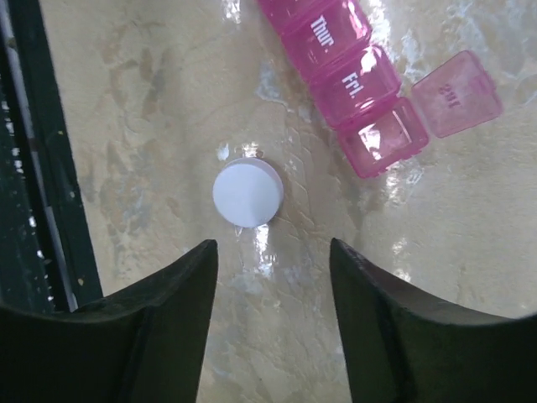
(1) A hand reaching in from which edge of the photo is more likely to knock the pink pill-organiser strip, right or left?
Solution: right
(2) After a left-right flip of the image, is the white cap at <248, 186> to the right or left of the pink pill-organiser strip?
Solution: right
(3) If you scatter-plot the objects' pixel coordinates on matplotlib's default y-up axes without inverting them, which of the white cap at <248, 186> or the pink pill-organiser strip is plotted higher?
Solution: the white cap
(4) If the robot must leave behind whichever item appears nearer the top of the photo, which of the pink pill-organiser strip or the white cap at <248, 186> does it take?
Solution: the white cap
